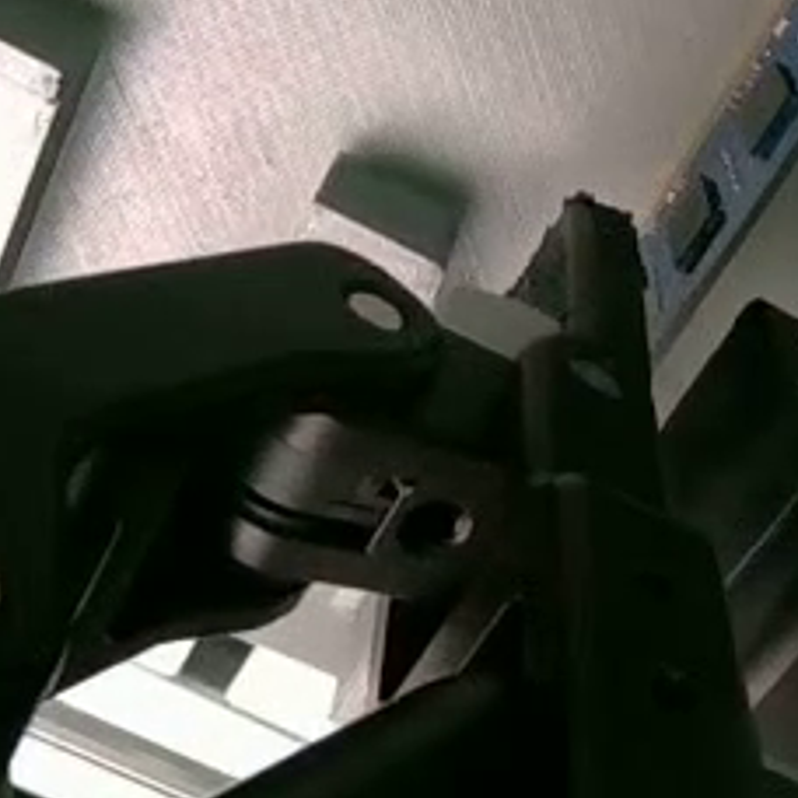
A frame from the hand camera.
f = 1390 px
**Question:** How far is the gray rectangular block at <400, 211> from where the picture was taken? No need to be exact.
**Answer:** 16 cm

